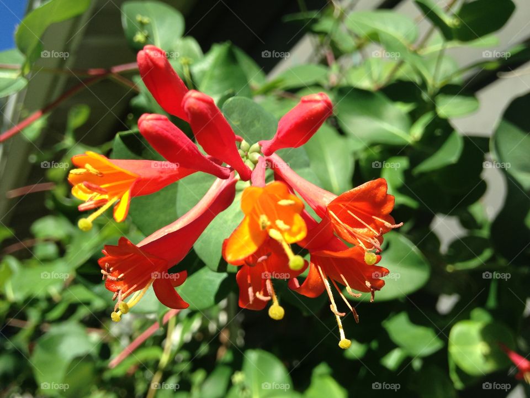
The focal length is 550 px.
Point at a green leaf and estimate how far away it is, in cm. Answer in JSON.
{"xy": [371, 118], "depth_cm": 19.7}
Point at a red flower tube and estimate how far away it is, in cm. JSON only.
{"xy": [160, 254], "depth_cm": 13.3}
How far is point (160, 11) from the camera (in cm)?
23.5
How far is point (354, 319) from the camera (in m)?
0.200
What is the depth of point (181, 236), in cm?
13.6
